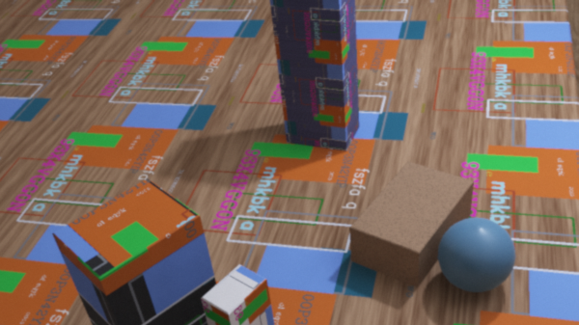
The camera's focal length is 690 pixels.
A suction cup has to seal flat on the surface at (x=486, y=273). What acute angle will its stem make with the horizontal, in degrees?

15 deg.

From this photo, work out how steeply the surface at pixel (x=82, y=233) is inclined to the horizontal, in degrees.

0 deg.

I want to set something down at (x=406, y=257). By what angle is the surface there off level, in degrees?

90 deg.

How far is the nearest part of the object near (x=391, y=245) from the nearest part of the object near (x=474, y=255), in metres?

0.005 m.

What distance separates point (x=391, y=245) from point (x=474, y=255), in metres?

0.064 m.

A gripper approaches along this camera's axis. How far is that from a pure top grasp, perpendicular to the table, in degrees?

54 deg.

